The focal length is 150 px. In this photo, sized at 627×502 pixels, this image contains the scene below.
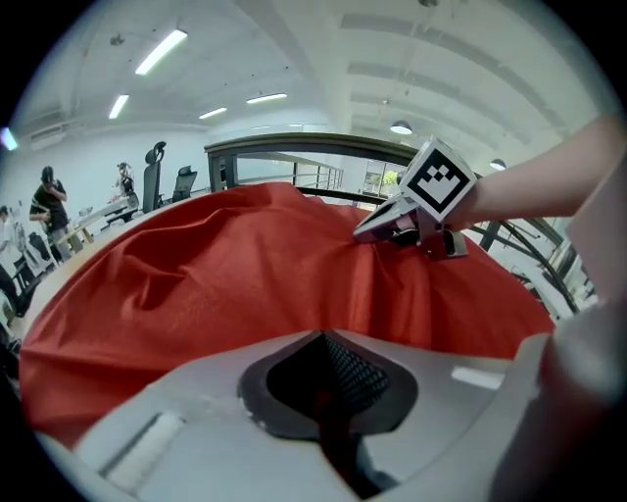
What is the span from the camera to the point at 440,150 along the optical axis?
0.352ft

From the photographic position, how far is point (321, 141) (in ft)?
1.622

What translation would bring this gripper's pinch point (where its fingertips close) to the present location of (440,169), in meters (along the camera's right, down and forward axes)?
(0.119, -0.145, 0.006)

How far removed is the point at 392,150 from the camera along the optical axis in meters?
0.452

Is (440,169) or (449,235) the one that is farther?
(449,235)

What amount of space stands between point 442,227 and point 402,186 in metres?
0.077

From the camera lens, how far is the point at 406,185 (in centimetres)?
14.2

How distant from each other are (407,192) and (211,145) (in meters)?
0.955

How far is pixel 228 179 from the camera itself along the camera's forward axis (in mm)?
678

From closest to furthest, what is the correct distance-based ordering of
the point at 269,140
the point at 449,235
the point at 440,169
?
1. the point at 440,169
2. the point at 449,235
3. the point at 269,140

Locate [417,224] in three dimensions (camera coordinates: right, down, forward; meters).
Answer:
(0.132, -0.044, 0.174)

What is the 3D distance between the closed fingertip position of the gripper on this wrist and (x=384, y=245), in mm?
193

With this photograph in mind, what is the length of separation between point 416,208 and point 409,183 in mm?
33

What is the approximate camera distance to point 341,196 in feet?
2.030

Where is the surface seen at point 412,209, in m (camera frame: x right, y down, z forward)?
(0.118, -0.059, 0.162)

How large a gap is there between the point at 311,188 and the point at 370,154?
0.288m

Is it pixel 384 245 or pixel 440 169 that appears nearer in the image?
pixel 440 169

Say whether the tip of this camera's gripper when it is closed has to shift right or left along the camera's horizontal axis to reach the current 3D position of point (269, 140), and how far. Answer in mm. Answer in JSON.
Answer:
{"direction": "left", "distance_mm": 219}

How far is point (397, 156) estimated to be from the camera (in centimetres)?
45.9

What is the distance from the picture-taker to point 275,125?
391.1cm

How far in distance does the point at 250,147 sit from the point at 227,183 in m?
0.245

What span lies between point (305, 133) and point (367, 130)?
6416 mm

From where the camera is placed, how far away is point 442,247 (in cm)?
17.7

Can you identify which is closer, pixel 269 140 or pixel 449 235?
pixel 449 235

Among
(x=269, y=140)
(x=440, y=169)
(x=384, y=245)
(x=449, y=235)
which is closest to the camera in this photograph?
(x=440, y=169)

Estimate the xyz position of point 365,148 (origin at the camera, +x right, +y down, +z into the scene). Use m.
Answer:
(0.179, -0.409, 0.473)
